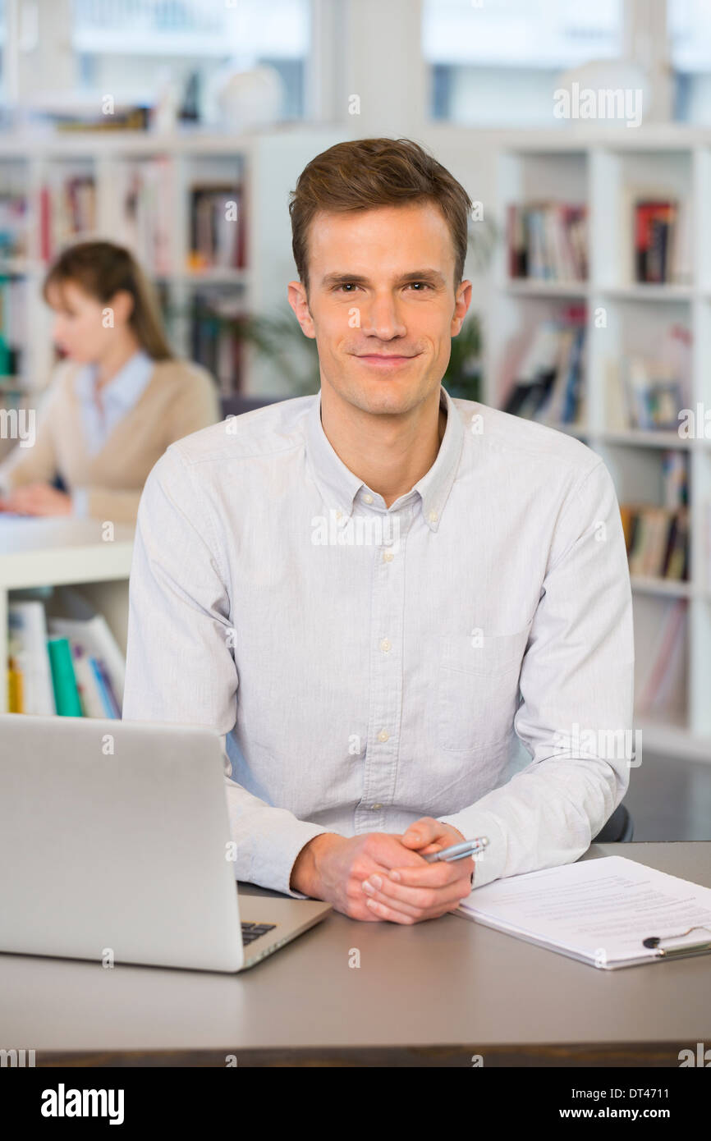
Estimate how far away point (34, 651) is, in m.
2.555
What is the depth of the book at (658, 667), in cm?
485.2
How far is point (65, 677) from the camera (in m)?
2.621
